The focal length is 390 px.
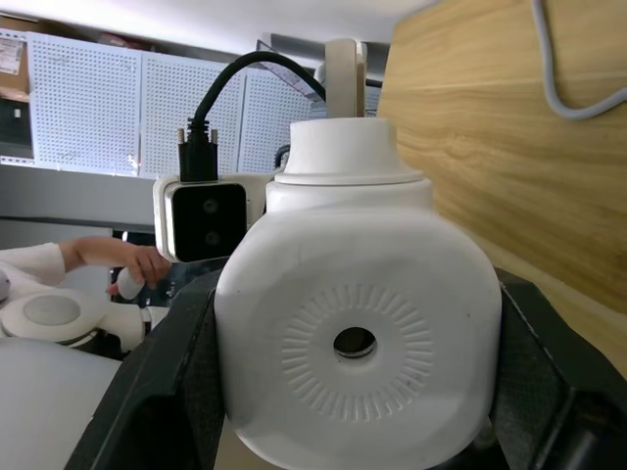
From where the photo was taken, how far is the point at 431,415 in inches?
3.06

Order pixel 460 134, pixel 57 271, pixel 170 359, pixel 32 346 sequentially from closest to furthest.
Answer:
pixel 170 359, pixel 32 346, pixel 460 134, pixel 57 271

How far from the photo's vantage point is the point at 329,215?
0.243 ft

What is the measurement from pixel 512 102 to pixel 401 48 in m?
0.31

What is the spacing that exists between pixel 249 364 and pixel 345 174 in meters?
0.04

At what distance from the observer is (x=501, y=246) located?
13.23 inches

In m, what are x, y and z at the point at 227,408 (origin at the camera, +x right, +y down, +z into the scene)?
(-0.019, 0.036, 0.081)

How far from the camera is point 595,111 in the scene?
25.1cm

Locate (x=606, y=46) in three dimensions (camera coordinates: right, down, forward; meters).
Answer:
(0.195, -0.129, 0.252)

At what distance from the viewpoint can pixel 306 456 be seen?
0.261 ft

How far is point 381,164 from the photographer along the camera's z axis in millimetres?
79

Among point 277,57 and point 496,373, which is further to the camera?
point 277,57

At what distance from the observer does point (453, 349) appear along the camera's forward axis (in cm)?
7.4

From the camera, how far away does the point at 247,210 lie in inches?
8.35

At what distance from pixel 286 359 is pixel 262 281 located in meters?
0.02

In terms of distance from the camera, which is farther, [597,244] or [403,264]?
[597,244]

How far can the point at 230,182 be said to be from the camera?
20.6 cm

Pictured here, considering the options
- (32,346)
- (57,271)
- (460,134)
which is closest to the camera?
(32,346)

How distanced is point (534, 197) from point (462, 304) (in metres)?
0.28

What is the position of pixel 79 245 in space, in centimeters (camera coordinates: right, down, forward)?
(-51.6, 1.6, 82.8)

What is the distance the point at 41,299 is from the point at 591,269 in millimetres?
428

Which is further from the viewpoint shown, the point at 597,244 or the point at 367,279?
the point at 597,244
